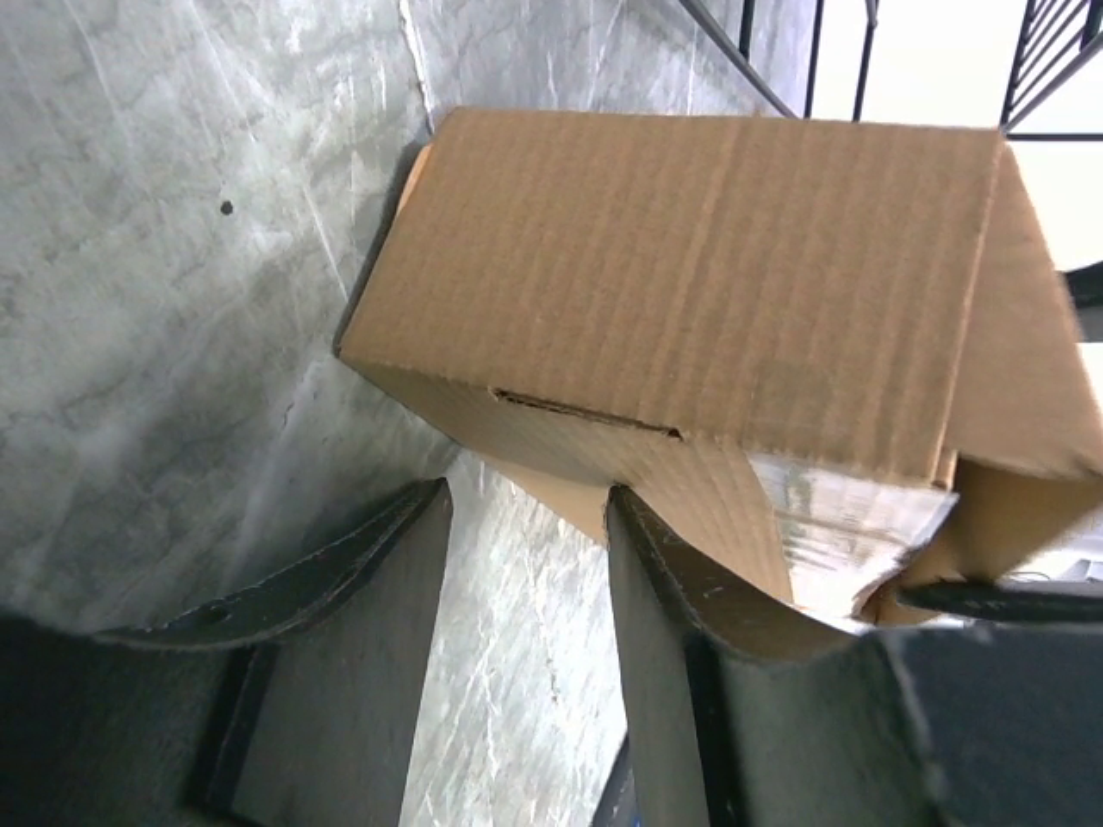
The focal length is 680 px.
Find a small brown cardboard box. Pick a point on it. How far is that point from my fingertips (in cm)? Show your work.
Where the fingertips would meet: pixel (522, 498), depth: about 14.9 cm
Small brown cardboard box: pixel (795, 328), depth: about 9.3 cm
Forward = object depth - fingertip depth = 9.3 - 14.9 = -5.6 cm
Right of the fingertips: about 4.0 cm
Down from the fingertips: about -3.0 cm
Distance = sqrt(forward^2 + right^2 + down^2) = sqrt((-5.6)^2 + 4.0^2 + (-3.0)^2) = 7.5 cm
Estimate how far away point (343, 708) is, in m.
0.08
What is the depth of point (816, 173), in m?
0.10
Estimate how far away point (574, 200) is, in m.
0.11
